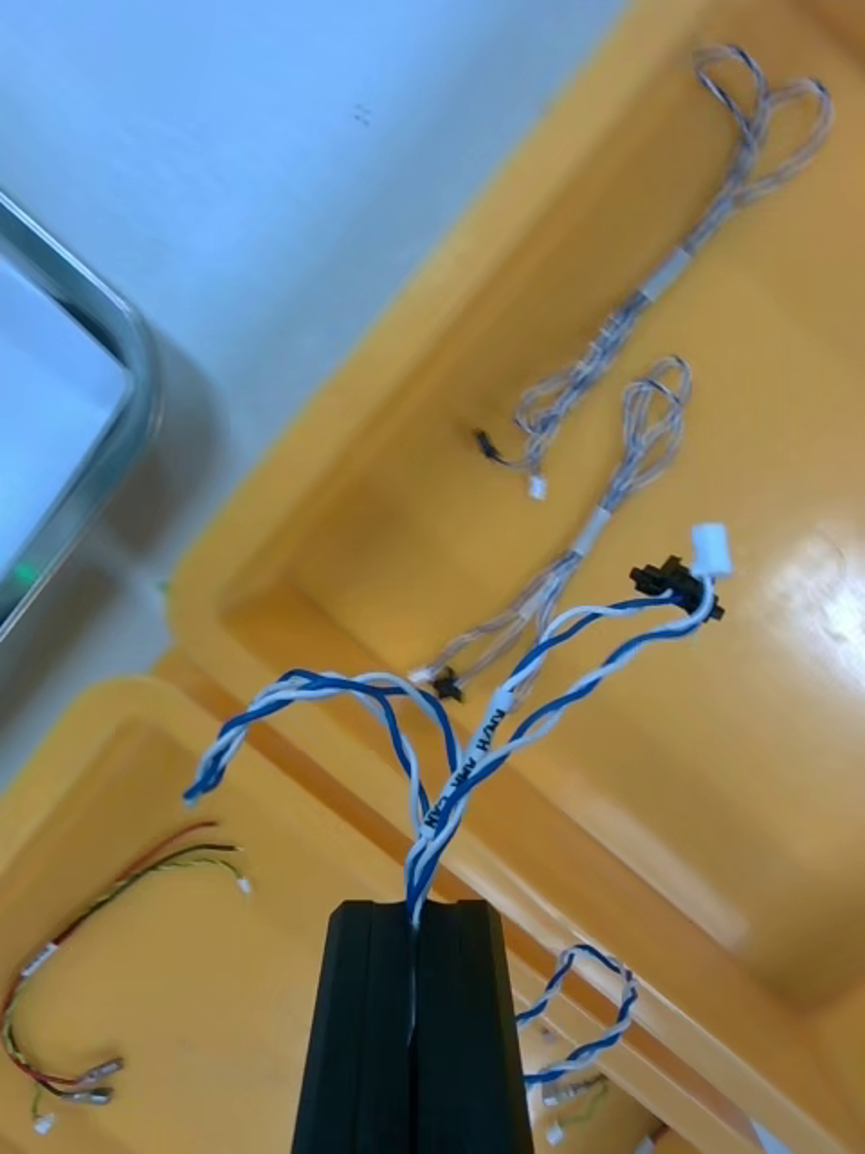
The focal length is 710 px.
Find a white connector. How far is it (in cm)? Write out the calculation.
Location: (709, 545)
Edge pixels: (694, 551), (730, 551)
Apparent size = 730 - 694 = 36 px
True size ~ 1.4 cm
Distance = focal length * true size / apparent size = 710 * 1.4 / 36 = 27.6 cm
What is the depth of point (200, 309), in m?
0.267
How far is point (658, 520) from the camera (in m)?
0.268
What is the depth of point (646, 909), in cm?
28.2
